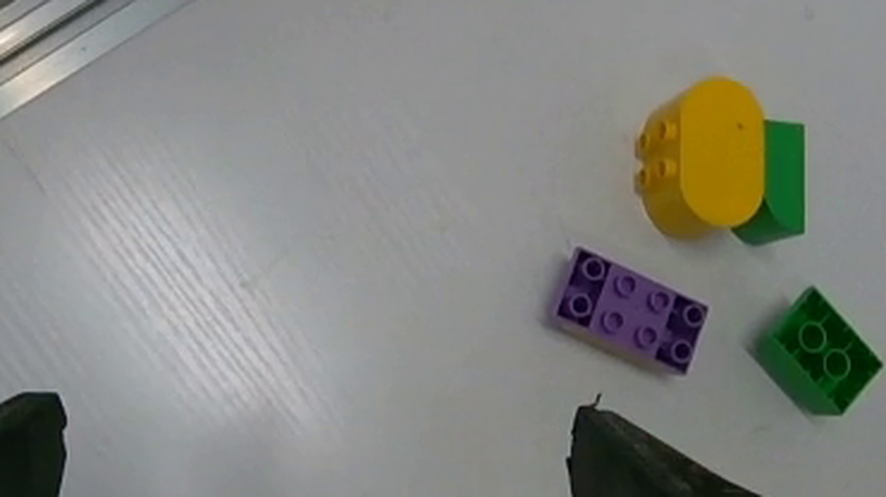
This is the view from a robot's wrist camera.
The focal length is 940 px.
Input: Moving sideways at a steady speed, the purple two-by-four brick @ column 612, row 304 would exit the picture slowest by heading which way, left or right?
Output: left
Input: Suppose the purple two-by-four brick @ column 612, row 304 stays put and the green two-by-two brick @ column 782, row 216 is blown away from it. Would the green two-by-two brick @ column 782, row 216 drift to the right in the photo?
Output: yes
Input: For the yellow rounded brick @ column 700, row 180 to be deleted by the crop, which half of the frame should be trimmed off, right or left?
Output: right
